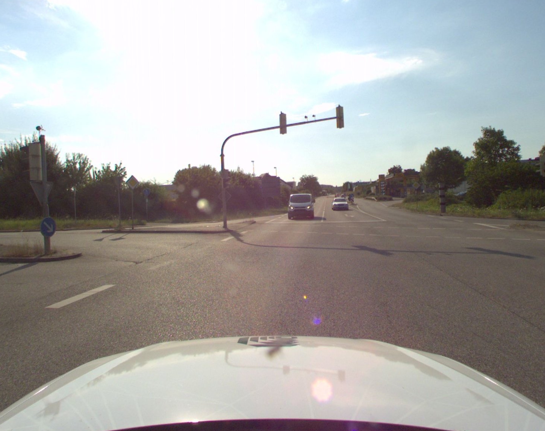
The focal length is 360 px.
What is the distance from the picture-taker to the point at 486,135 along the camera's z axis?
47338 mm

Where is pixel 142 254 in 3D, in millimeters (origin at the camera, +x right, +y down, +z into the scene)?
(-3996, 1170, 11103)

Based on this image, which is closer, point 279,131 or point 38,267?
point 38,267

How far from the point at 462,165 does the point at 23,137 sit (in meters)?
57.9

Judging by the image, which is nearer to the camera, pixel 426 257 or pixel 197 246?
pixel 426 257

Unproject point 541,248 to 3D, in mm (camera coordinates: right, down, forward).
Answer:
(7381, 866, 10287)

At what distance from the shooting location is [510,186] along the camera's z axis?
2916 centimetres

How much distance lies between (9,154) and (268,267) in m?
49.8

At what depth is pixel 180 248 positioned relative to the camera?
12.4 metres

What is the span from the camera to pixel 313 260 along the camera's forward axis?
9199 mm

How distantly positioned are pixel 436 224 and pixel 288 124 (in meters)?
9.32

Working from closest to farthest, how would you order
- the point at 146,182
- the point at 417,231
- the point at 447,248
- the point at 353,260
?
the point at 353,260, the point at 447,248, the point at 417,231, the point at 146,182

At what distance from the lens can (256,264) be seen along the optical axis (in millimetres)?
8710

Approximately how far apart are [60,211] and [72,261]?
98.9 ft

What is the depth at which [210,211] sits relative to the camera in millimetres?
39589

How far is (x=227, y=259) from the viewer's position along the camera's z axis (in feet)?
31.5

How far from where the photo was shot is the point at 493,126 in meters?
46.8

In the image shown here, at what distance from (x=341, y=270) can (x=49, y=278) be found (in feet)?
20.5

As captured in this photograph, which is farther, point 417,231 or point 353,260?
point 417,231

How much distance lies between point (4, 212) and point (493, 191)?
47537mm

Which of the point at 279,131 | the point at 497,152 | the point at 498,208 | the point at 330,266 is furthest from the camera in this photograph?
the point at 497,152

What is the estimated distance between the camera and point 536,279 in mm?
6666

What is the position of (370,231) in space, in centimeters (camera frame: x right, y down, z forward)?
(445, 68, 1694)
